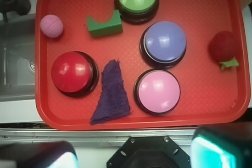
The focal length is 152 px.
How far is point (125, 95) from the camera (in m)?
0.275
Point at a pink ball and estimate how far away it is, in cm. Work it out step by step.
Pixel: (51, 25)
Opposite edges: (43, 17), (60, 34)
Size in pixels = sqrt((60 - 43)^2 + (34 - 17)^2) = 24 px
Real size: about 4.1 cm
Distance = focal length * real size / size in pixels = 152 * 4.1 / 24 = 26.0 cm
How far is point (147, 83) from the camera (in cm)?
25.3
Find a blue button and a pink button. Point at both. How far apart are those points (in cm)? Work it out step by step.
Blue button: pixel (164, 42), depth: about 25.3 cm
Pink button: pixel (158, 91), depth: about 25.1 cm
Offset in the image plane: about 8.3 cm
Depth offset = 25.3 - 25.1 = 0.2 cm
Distance = sqrt(offset in the image plane^2 + depth offset^2) = sqrt(8.3^2 + 0.2^2) = 8.3 cm
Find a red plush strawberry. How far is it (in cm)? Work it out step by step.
Pixel: (224, 47)
Opposite edges: (220, 32), (228, 66)
Size in pixels = sqrt((228 - 220)^2 + (66 - 32)^2) = 35 px
Real size: about 6.4 cm
Distance = focal length * real size / size in pixels = 152 * 6.4 / 35 = 27.8 cm
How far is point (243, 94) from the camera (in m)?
0.282
